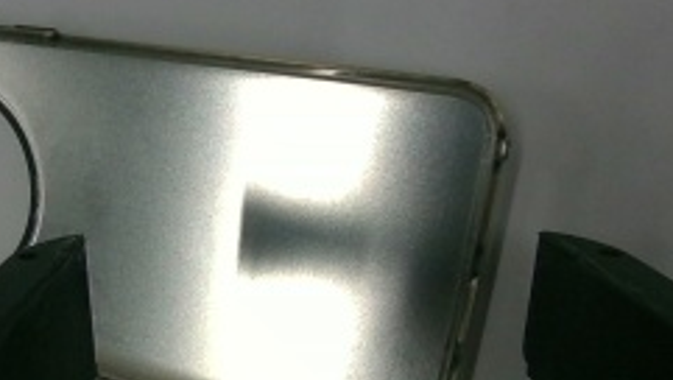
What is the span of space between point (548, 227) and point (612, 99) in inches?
0.96

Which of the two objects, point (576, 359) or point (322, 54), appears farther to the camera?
point (322, 54)

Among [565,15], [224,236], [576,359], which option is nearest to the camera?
[576,359]

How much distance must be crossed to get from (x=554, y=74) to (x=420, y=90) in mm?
23

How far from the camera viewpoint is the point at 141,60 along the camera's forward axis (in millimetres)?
135

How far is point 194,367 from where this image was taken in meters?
0.14

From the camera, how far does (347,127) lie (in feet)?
0.41

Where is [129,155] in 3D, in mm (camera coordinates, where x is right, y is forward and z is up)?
(-49, 138, 8)

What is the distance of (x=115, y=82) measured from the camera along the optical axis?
0.14 metres

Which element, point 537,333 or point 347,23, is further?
point 347,23

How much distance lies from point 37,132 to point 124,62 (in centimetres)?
3.1

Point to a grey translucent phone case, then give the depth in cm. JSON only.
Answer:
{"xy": [230, 213], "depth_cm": 13.2}

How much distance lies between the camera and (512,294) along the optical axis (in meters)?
0.12

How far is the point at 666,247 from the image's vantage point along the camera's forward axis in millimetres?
111

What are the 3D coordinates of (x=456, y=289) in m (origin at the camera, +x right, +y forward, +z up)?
(0.023, 0.121, -0.019)

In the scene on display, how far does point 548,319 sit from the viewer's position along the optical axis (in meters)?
0.09

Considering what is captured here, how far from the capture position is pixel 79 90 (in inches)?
5.52

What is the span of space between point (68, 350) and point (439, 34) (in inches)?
3.34
